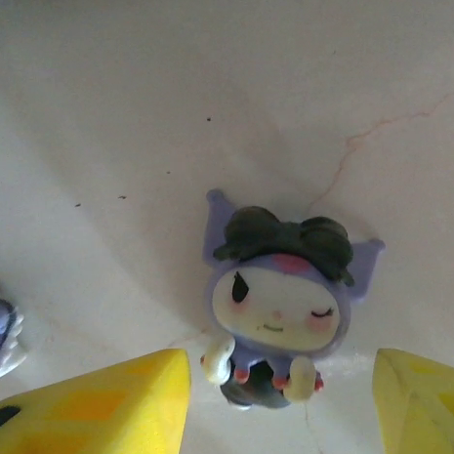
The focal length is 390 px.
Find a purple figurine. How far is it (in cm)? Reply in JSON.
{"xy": [286, 280], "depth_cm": 8.5}
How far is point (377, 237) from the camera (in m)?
0.112
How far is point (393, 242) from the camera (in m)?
0.112
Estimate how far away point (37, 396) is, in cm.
6.8
